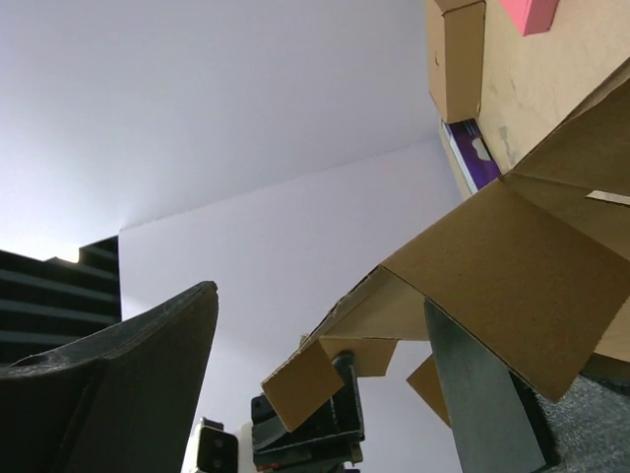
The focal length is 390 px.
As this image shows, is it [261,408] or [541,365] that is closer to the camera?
[541,365]

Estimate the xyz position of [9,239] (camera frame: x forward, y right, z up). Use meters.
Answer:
(1.026, -0.841, 0.007)

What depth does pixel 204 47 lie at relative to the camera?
0.603m

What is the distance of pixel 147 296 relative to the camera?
1.009 meters

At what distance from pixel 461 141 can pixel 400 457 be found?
2.022ft

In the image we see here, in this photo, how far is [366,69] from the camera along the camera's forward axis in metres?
0.711

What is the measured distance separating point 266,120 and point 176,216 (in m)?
0.438

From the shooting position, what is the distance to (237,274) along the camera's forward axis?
970 mm

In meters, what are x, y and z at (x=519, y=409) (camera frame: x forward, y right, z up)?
(0.077, 0.039, -0.034)

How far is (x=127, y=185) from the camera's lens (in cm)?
90.7

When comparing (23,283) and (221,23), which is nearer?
(221,23)

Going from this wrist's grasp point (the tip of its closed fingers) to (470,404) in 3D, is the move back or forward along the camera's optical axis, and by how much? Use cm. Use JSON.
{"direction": "back", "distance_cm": 4.7}

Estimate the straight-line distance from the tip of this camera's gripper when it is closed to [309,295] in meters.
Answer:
0.774

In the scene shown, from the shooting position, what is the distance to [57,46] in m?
0.550

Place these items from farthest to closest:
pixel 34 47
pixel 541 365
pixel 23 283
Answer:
1. pixel 23 283
2. pixel 34 47
3. pixel 541 365

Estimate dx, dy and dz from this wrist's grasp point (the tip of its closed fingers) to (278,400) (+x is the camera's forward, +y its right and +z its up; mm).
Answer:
(83, -26, -77)

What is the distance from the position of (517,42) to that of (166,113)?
0.588 m

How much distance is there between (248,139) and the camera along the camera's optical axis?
834 mm

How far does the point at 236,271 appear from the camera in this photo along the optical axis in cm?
97.4

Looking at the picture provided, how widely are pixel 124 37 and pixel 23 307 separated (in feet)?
8.226

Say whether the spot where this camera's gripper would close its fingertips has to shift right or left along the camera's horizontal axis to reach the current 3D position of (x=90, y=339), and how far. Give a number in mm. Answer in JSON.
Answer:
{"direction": "left", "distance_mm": 53}

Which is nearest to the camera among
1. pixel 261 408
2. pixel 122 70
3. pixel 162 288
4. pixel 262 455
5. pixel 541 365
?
pixel 541 365

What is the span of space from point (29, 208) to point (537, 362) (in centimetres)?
112.3

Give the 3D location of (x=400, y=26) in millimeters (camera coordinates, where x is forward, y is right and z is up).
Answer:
(635, 128, 357)

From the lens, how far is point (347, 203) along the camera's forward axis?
967mm

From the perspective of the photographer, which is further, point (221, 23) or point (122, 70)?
point (122, 70)

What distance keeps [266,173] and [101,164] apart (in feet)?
1.194
